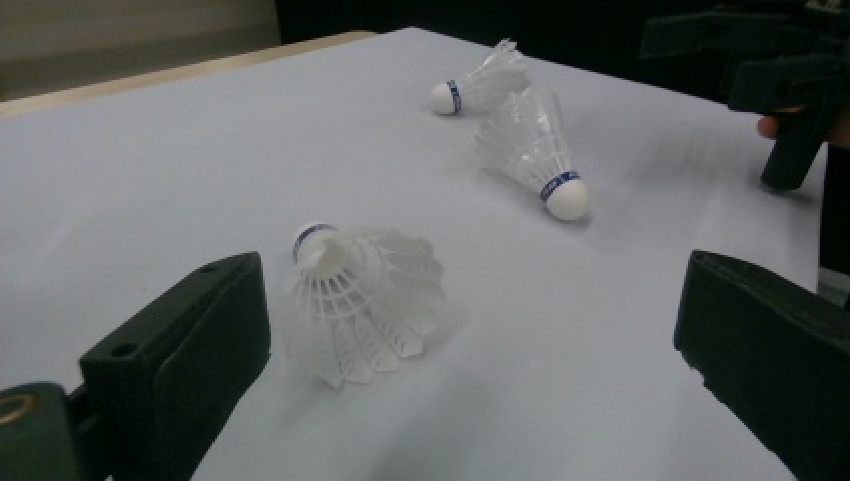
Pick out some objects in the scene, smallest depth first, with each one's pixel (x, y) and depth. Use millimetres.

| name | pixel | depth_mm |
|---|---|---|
| white shuttlecock | [524, 139] | 264 |
| white shuttlecock | [502, 73] | 355 |

